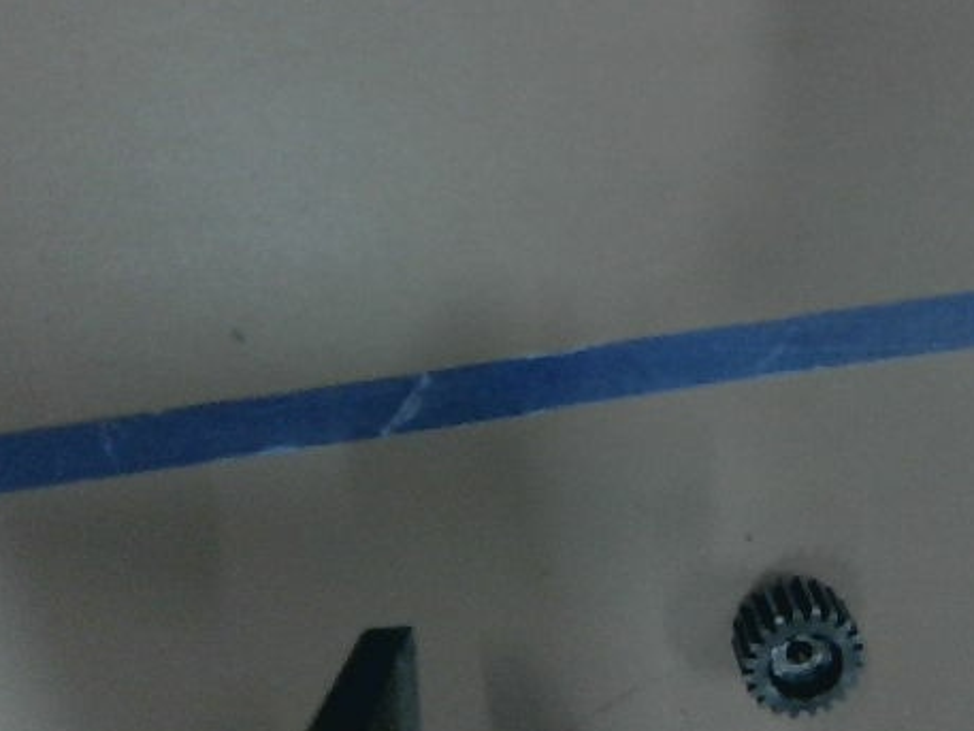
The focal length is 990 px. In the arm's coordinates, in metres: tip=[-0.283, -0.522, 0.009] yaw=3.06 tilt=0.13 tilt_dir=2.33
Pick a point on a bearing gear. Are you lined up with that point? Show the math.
Bearing gear: pixel (798, 646)
Spot straight below the gripper: (695, 592)
Error right in the image ≈ 0.018 m
Error up in the image ≈ -0.012 m
Image right, in the arm's axes = (cos(yaw), sin(yaw)) = (cos(3.06), sin(3.06)) = (-0.997, 0.082)
Image up, in the arm's axes = (-sin(yaw), cos(yaw)) = (-0.082, -0.997)
Move = error right × image right + error up × image up = 0.018 × (-0.997, 0.082) + (-0.012) × (-0.082, -0.997) = (-0.017, 0.013) m
New position = tip + move = (-0.283, -0.522) + (-0.017, 0.013) = (-0.300, -0.509) m
Length of the move = √((-0.017)² + 0.013²) = 0.021 m
Lined up (within 0.02 m)? 0.021 ≥ 0.02, so no
